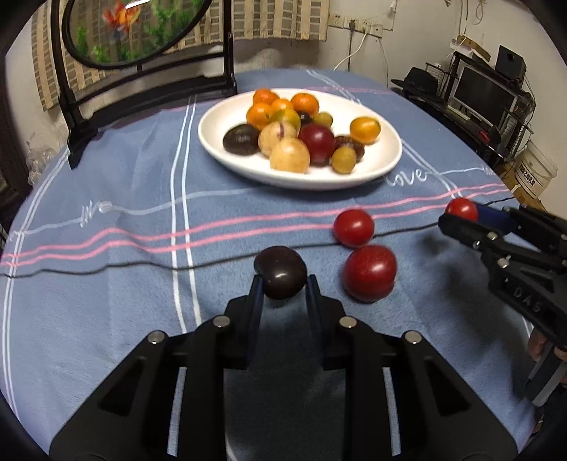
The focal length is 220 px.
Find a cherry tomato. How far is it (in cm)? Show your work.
Pixel: (353, 228)
Edges: (332, 228), (374, 228)
Apparent span = 374 − 332 = 42 px
Actual span ≈ 3.2 cm
Depth = focal length × actual span / apparent span = 220 × 3.2 / 42 = 16.8 cm
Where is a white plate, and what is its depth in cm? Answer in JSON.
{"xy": [382, 156], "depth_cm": 23.7}
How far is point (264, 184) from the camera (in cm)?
21.2
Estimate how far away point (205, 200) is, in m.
0.193
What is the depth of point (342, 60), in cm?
82.3
